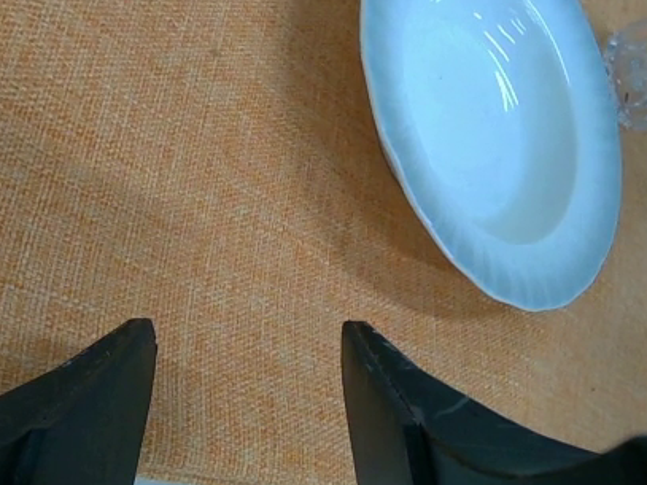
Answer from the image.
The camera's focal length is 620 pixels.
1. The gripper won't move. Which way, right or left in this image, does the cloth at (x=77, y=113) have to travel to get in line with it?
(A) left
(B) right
B
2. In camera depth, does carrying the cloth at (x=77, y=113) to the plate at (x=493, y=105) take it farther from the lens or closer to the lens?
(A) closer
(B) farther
B
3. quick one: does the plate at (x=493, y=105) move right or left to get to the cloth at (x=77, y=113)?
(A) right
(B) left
B
